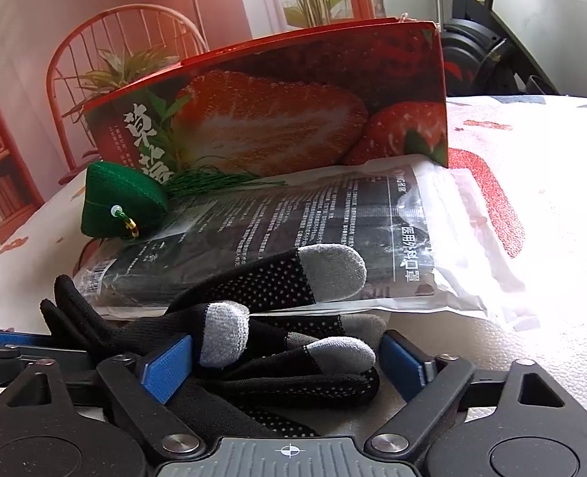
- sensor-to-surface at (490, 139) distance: 32 cm
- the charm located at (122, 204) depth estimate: 22 cm
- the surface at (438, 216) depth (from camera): 18 cm
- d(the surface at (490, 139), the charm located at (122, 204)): 35 cm
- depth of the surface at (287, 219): 21 cm
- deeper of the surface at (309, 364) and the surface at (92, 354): the surface at (92, 354)
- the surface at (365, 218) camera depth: 19 cm
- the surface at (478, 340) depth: 15 cm
